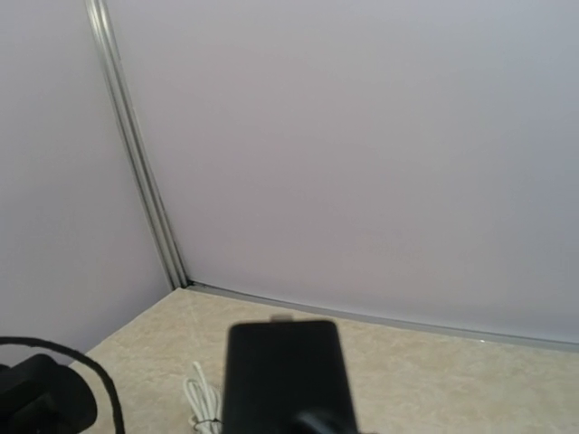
In this picture, how far from the camera is the black plug at pixel (285, 375)? Roughly is fine.

9 cm.

How far does the black plug at pixel (285, 375) sit from the spot at pixel (484, 77)? Roughly is fine.

54 cm.

Depth ordering question: the spot at pixel (31, 59) in front of the spot at pixel (552, 253) relative to the camera?

No.

Determine the additional camera distance of the spot at pixel (48, 107) over the spot at pixel (507, 370). Roughly is fine.

24 cm.

Can you tell how far the spot at pixel (484, 77) is from the camera? Roughly is fine.

53 cm.

